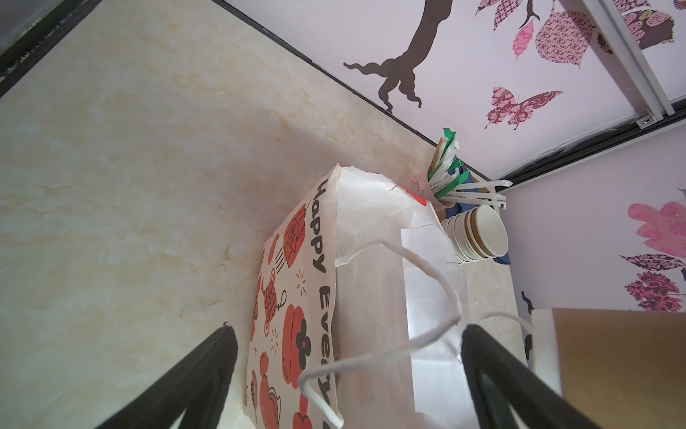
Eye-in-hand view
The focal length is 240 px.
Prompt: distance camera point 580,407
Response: 13.3 centimeters.

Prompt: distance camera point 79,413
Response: 24.1 centimeters.

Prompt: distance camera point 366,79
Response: 66.0 centimeters.

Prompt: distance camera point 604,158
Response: 72.5 centimeters.

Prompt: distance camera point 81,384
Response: 24.7 centimeters.

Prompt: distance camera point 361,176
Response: 19.3 centimeters.

